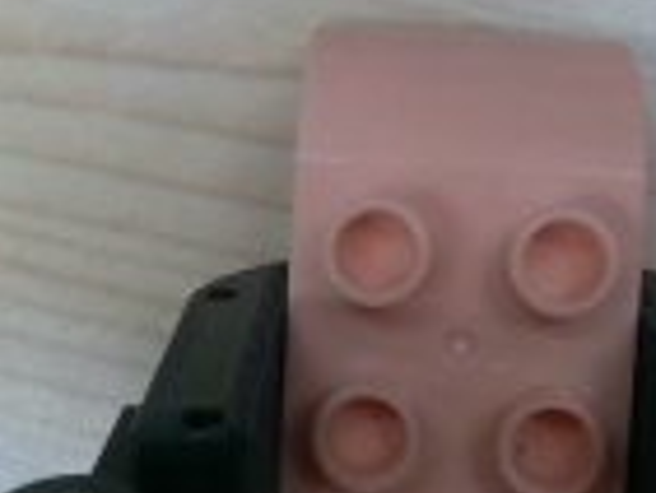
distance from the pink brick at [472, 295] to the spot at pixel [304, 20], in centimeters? ~4.3 cm
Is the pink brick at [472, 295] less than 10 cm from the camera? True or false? true
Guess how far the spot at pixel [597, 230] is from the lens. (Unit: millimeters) 80 mm or so.
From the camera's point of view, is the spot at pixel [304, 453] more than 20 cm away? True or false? false
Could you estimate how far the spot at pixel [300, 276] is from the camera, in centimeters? About 8.4 cm.
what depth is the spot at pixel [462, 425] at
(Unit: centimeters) 8.4 cm.
